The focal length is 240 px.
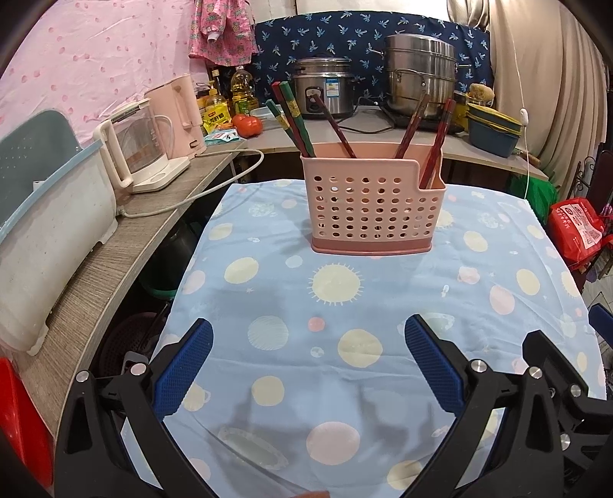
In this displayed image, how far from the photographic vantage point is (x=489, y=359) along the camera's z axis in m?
0.188

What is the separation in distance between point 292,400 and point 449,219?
1.246 feet

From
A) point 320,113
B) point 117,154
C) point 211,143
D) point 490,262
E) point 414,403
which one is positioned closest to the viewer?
point 414,403

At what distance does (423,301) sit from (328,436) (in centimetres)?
19.1

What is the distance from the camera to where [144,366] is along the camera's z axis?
0.207 feet

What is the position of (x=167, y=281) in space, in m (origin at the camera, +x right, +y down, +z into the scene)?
(-0.375, 0.088, 0.551)

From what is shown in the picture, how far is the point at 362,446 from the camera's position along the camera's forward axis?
155 mm

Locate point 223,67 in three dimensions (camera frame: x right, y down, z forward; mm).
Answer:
(-412, -899, 862)

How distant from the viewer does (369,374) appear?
0.690ft

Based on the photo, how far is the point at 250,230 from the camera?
15.91 inches

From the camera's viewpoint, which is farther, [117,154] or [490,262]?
[117,154]

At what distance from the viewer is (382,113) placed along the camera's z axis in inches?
35.79

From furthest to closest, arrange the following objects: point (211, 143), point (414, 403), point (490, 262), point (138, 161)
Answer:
1. point (211, 143)
2. point (138, 161)
3. point (490, 262)
4. point (414, 403)

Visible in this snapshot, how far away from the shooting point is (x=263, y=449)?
0.160 meters

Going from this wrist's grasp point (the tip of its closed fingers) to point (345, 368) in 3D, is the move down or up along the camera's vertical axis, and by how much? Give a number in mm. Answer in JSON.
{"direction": "down", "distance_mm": 89}

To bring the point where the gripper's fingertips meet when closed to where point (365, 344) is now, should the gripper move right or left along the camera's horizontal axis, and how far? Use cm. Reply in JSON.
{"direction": "right", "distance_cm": 6.4}

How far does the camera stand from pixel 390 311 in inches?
10.31

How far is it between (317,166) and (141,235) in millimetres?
310

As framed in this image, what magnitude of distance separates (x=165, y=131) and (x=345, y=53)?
0.876 metres

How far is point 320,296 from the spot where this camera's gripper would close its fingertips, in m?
0.163

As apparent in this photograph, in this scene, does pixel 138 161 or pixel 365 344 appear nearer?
pixel 365 344

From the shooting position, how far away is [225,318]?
277 millimetres

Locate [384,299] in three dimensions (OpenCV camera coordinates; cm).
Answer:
(9.6, 6.2, 27.5)

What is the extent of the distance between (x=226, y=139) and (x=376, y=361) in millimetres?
703

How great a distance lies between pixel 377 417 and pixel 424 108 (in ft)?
1.187

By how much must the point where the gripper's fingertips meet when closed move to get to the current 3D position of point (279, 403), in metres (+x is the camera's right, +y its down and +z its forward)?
(-0.027, 0.119, 0.066)

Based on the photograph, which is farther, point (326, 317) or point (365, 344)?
point (326, 317)
